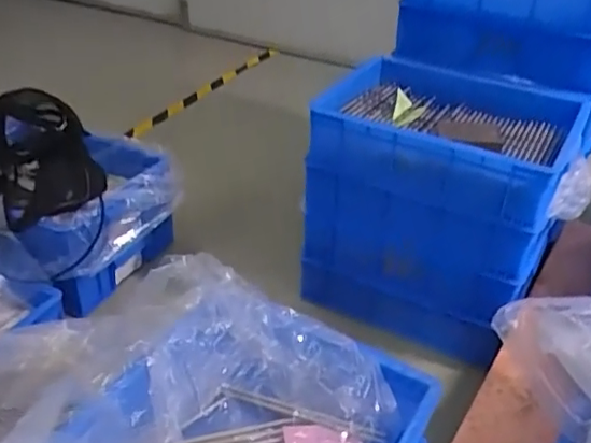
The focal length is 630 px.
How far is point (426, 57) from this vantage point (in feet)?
3.75

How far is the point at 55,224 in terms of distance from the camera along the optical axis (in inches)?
43.47

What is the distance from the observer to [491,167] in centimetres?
91.6

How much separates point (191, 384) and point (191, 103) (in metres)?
1.33

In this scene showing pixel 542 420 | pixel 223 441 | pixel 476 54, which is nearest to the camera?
pixel 223 441

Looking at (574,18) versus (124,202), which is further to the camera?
(124,202)

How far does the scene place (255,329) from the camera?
2.342 ft

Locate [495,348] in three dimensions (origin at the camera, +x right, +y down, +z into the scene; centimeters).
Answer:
(33.6, 21.4, 106.6)

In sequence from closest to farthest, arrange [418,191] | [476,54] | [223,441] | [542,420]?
[223,441] → [542,420] → [418,191] → [476,54]

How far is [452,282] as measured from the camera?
1074mm

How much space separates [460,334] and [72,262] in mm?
690

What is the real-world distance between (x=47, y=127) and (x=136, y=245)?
301 millimetres

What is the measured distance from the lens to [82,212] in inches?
43.72

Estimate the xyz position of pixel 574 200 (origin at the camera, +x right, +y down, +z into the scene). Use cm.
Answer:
(44.8, -3.4, 101.8)

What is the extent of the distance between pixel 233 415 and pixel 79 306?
23.27 inches

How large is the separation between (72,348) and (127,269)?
1.086ft

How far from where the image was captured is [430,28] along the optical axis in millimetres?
1122

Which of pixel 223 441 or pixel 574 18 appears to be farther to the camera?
pixel 574 18

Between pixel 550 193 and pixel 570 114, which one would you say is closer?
pixel 550 193

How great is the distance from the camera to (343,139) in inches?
39.93

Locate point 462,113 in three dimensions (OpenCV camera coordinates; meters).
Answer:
(0.286, -0.185, 1.088)

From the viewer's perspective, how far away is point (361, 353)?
0.71 meters

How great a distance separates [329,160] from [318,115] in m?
0.08
